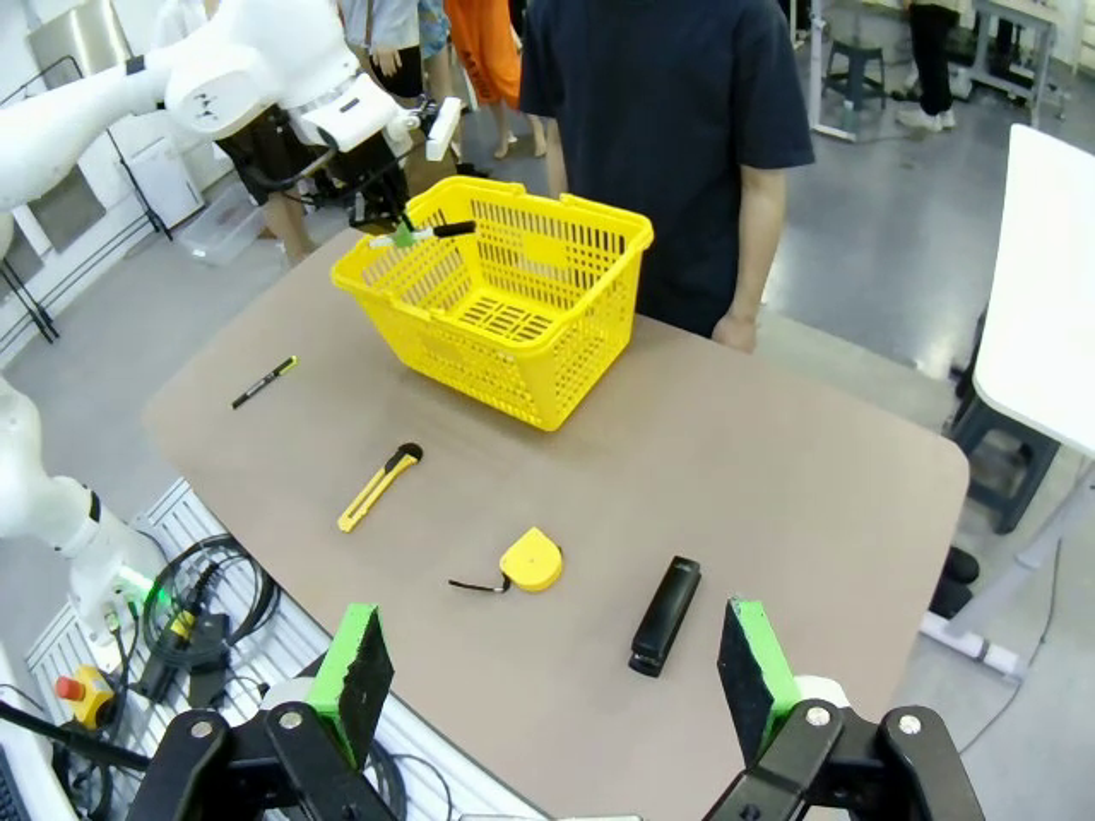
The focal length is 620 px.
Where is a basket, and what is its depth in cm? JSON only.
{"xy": [510, 312], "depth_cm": 92.1}
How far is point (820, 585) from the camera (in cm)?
59.0
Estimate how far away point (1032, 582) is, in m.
1.319
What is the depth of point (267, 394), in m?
0.915
